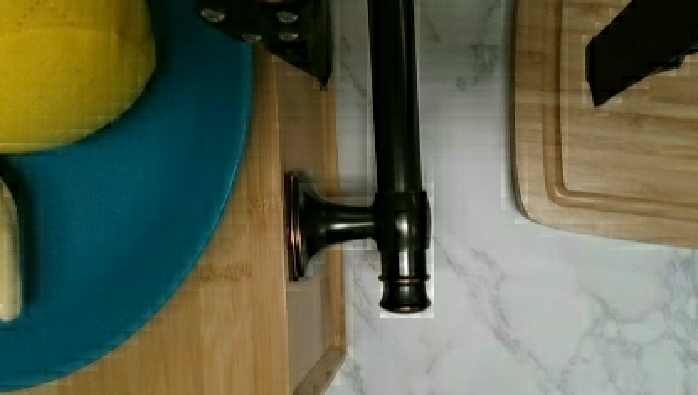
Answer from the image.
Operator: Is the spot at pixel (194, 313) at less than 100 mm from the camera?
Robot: nope
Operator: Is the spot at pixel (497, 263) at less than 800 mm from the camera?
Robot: yep
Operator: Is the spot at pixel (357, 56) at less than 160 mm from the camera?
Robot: nope
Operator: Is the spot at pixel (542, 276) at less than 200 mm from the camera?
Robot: nope
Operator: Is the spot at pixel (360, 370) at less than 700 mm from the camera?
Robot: yep
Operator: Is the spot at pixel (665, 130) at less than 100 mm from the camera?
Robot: nope
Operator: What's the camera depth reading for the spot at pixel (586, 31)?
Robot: approx. 289 mm
